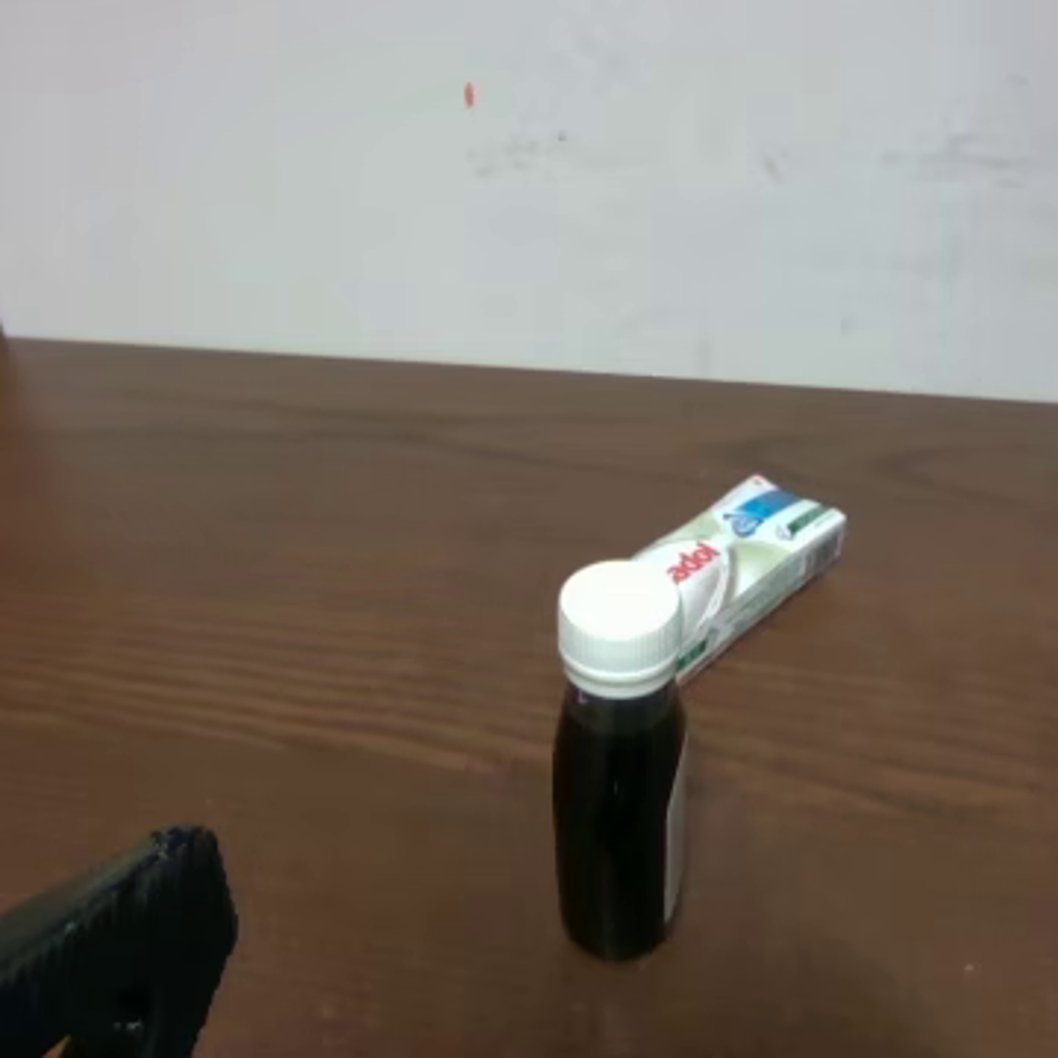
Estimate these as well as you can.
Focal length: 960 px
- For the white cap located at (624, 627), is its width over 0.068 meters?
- no
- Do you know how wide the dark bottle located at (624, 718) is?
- roughly 0.034 meters
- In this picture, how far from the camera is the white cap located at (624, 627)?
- roughly 0.226 meters
